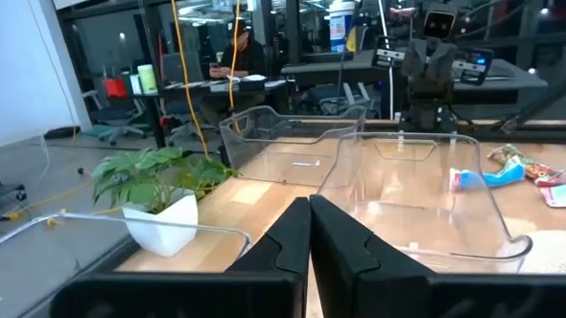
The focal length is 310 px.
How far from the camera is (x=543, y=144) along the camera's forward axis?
0.618m

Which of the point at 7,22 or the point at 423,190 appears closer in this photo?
the point at 423,190

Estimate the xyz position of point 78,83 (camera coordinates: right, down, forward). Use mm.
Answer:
(-3264, -1201, 4876)

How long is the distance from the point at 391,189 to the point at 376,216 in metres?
0.090

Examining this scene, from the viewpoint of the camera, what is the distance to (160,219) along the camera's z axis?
371 millimetres

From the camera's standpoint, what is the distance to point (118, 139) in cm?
482.6

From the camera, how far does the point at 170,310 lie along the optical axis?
3.6 centimetres

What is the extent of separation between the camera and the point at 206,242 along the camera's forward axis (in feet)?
1.359

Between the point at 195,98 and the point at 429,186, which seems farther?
the point at 195,98

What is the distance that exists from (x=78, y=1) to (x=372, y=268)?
17.810 feet

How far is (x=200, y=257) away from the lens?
38.7 centimetres

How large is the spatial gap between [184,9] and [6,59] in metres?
2.651

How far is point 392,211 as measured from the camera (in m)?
0.443

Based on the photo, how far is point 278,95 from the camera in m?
2.239

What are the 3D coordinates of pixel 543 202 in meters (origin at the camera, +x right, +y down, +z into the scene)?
(0.360, 0.060, 0.427)

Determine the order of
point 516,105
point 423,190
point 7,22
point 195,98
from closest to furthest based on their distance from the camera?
point 423,190 → point 516,105 → point 195,98 → point 7,22

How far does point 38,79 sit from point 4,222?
2.807 metres

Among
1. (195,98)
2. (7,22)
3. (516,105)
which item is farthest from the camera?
(7,22)

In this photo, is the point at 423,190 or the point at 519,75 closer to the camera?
the point at 423,190

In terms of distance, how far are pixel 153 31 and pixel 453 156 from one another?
413.5 cm

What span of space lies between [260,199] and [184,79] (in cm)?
235.3

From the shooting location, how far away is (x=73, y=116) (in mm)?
4912

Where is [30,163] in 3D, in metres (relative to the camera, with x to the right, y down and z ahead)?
(-3.369, 0.057, 4.070)
